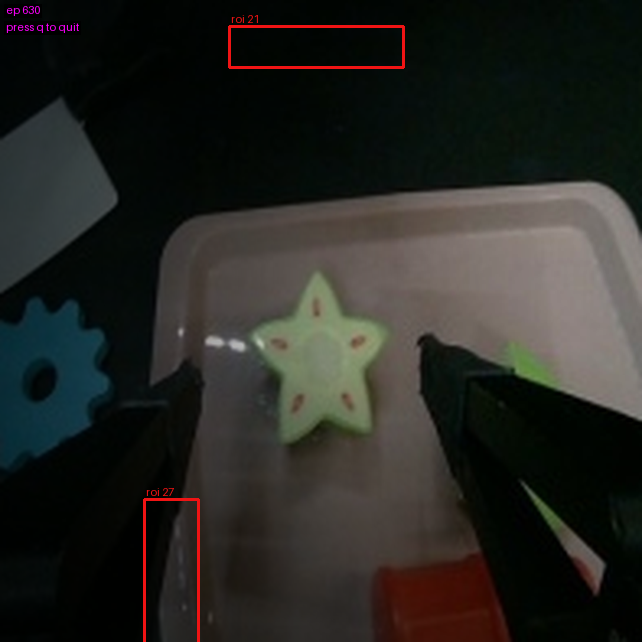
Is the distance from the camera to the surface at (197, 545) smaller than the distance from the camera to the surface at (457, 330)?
yes
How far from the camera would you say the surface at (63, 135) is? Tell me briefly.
Approximately 26.1 cm.
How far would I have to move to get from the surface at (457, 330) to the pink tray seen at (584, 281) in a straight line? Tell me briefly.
roughly 6.7 cm
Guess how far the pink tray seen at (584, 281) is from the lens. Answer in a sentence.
That's 24.6 cm.
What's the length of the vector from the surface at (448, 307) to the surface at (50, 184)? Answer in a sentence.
I'd say 20.1 cm.
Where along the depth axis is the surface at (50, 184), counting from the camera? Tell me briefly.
Close to 25.1 cm.
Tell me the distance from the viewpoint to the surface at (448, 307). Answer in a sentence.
It's roughly 23.6 cm from the lens.
